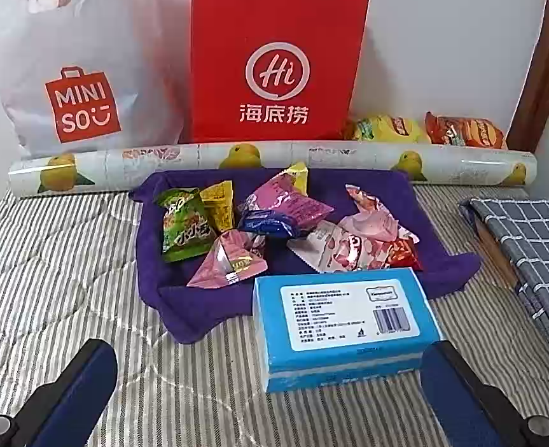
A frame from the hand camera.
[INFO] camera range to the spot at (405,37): 60.4cm.
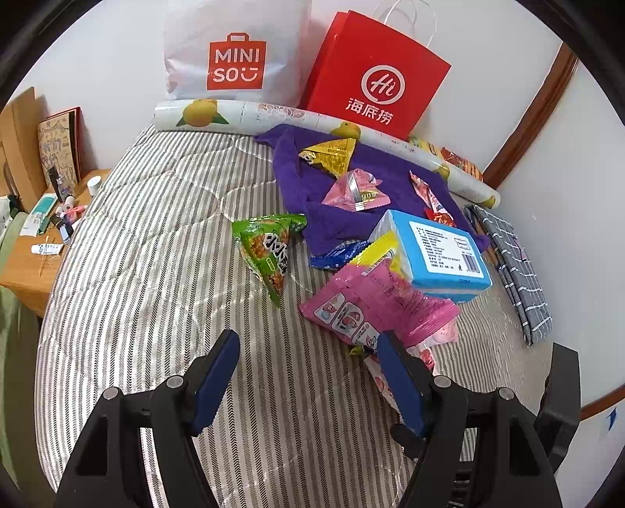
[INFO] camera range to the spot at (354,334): 18.3cm.
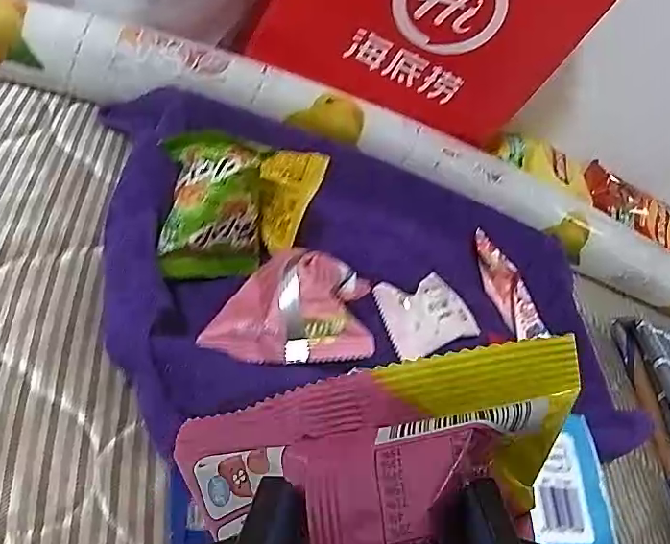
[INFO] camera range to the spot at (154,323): 24.1cm.
